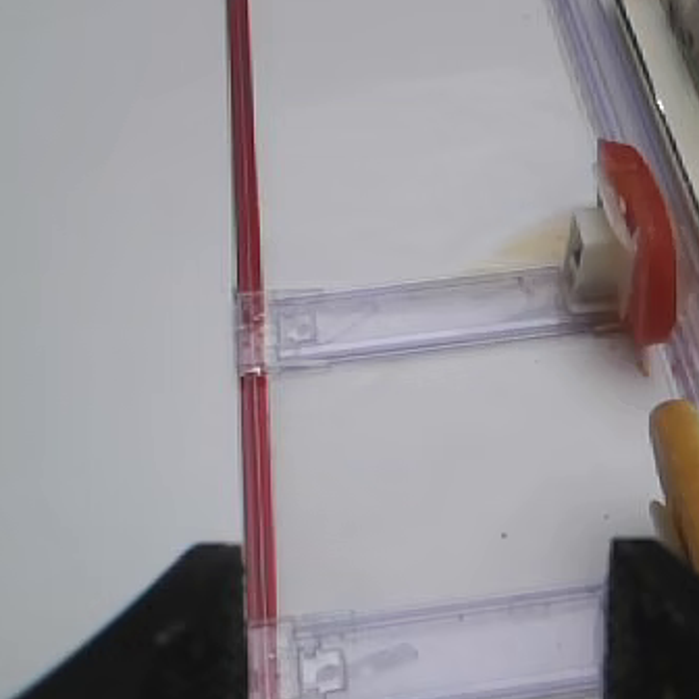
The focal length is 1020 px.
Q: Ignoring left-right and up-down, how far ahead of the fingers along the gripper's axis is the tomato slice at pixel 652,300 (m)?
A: 0.240 metres.
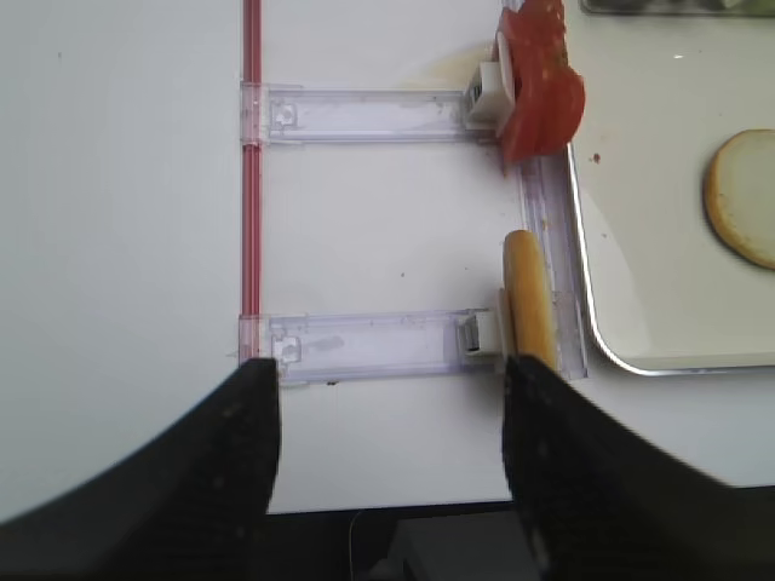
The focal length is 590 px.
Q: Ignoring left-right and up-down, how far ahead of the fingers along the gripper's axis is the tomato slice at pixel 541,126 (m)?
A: 0.214 metres.
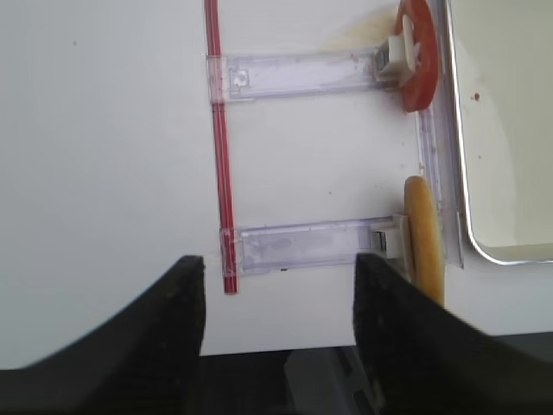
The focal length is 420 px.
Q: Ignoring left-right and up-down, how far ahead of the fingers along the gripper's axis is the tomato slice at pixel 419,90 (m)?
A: 0.193 metres.
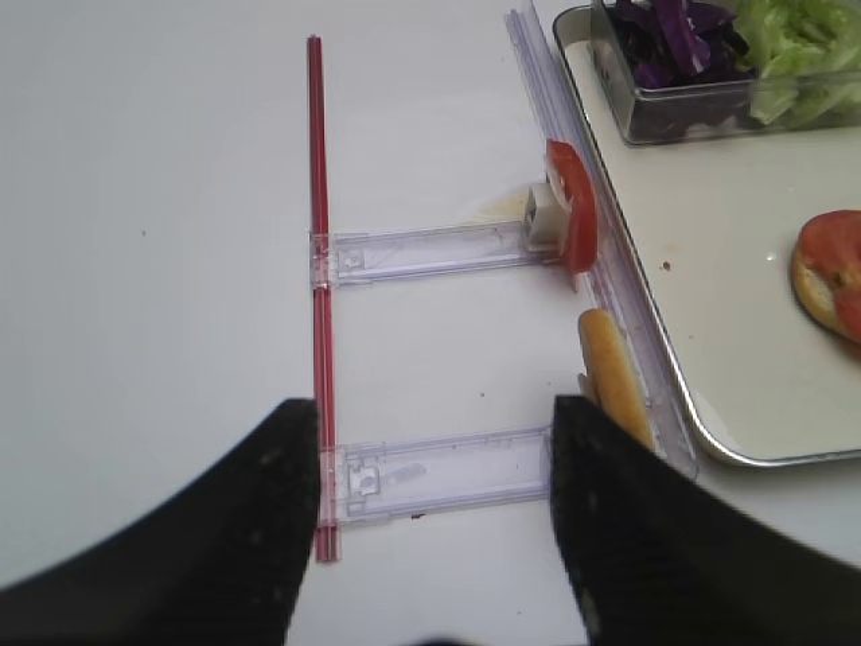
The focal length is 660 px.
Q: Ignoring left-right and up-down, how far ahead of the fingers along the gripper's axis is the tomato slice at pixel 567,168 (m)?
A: 0.267 metres.
